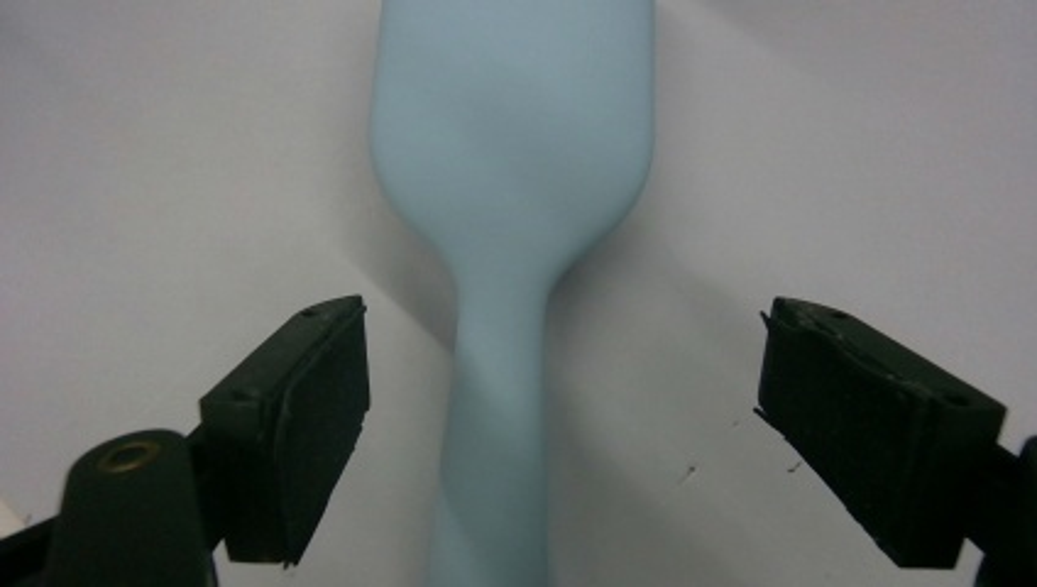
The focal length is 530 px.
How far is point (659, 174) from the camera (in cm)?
16.5
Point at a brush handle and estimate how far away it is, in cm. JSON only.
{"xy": [490, 507], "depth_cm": 11.2}
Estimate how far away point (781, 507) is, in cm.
13.9
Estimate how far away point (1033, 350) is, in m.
0.15
